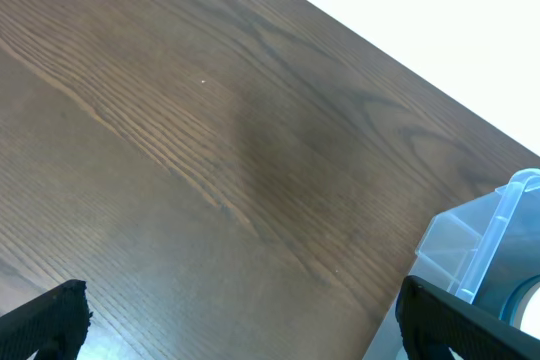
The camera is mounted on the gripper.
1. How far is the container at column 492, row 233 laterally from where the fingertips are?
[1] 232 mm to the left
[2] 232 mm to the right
[2]
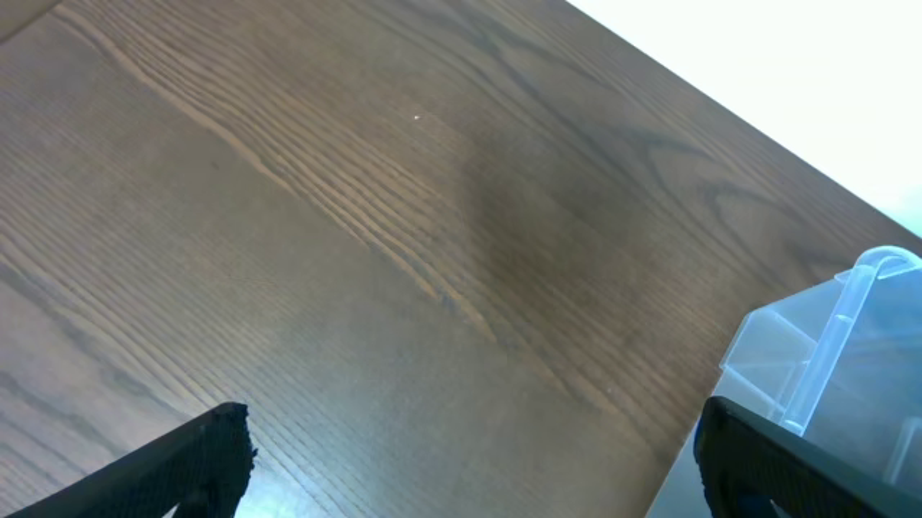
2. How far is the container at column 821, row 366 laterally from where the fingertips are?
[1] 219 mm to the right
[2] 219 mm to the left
[1]
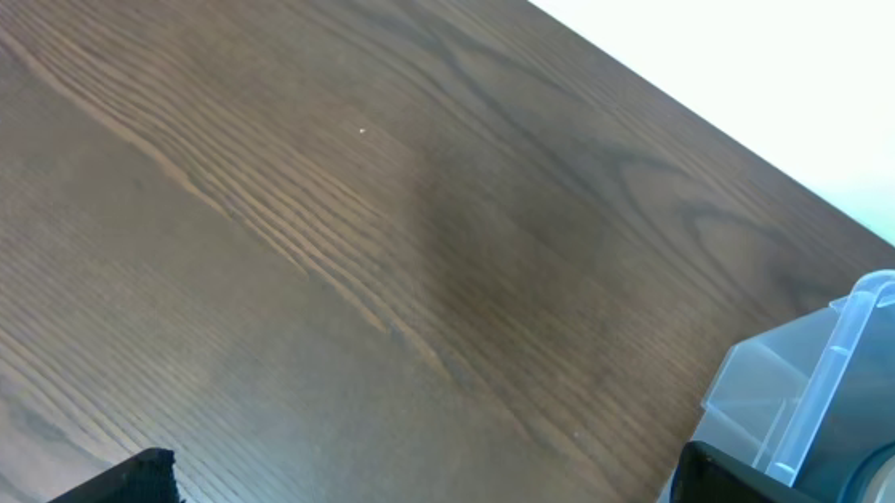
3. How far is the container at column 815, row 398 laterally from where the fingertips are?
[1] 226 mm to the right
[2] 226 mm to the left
[1]
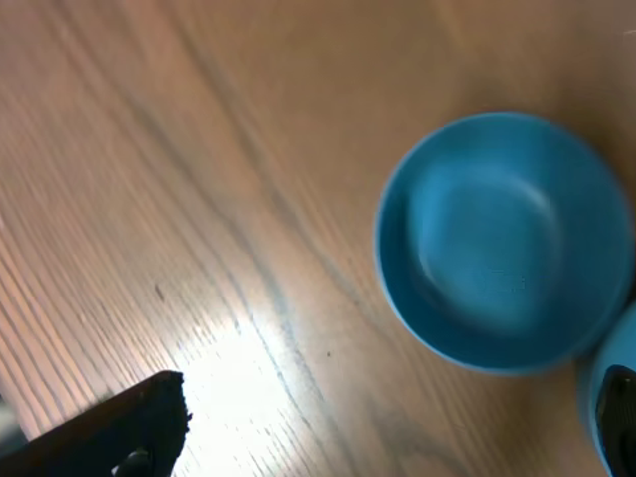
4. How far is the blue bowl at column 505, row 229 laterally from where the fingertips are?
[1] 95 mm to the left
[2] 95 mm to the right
[2]
